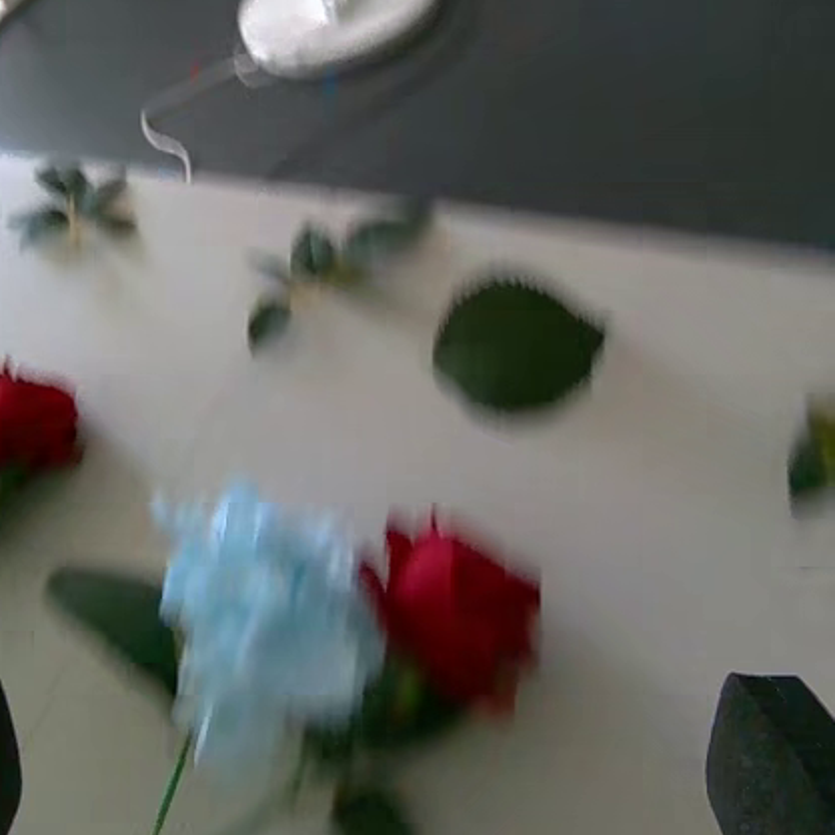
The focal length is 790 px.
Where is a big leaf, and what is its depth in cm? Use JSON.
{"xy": [373, 827], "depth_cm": 35.0}
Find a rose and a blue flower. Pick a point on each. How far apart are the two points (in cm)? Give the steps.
Rose: at (459, 615), depth ≈ 32.6 cm
Blue flower: at (269, 623), depth ≈ 30.7 cm
Offset in the image plane ≈ 7.7 cm
Depth offset = 32.6 − 30.7 = 1.9 cm
Total distance = √(offset in the image plane² + depth offset²) = √(7.7² + 1.9²) = 7.9 cm
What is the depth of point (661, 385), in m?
0.438
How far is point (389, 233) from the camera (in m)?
0.547
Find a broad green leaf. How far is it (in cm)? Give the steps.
Pixel: (495, 343)
Edge pixels: (450, 309), (573, 389)
Size in the image = √((573 − 450)² + (389 − 309)²) = 147 px
Real size ≈ 8.3 cm
Distance from the camera = focal length × real size ÷ size in the image = 790 × 8.3 ÷ 147 = 44.6 cm
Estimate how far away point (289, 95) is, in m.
1.944
